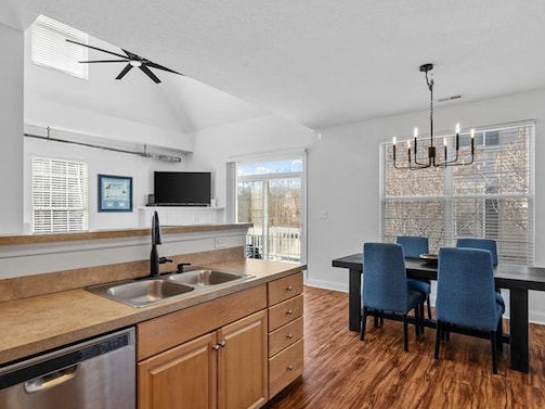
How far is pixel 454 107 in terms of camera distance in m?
4.40

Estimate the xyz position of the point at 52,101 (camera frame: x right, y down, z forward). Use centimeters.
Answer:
(-338, -158, 500)

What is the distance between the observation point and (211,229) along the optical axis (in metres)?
2.47

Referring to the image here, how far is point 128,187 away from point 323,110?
12.9 feet

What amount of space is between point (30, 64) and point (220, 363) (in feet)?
16.9

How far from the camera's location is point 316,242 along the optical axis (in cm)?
548

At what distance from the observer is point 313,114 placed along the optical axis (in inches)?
185

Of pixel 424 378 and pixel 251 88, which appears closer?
pixel 424 378

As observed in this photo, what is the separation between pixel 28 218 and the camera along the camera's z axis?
492 centimetres

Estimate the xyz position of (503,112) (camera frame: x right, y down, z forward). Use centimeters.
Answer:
(271, -108, 413)

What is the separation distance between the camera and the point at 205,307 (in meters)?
1.60

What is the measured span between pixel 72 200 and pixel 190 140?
2.66m

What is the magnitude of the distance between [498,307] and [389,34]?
7.86ft

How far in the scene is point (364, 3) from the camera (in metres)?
2.25

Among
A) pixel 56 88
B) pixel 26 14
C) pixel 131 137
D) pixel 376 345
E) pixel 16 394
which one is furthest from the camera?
pixel 131 137

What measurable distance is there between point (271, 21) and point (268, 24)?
46 mm

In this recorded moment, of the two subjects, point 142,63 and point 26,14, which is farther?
point 142,63

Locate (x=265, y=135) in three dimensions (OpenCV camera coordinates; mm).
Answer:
(-130, -1256, 6114)

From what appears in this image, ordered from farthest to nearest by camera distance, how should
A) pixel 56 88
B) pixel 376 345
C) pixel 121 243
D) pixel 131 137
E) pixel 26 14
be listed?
pixel 131 137, pixel 56 88, pixel 376 345, pixel 26 14, pixel 121 243

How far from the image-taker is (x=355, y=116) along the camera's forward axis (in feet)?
15.9

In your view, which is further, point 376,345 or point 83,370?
point 376,345

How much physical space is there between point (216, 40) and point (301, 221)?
3.56 metres

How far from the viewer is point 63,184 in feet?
17.5
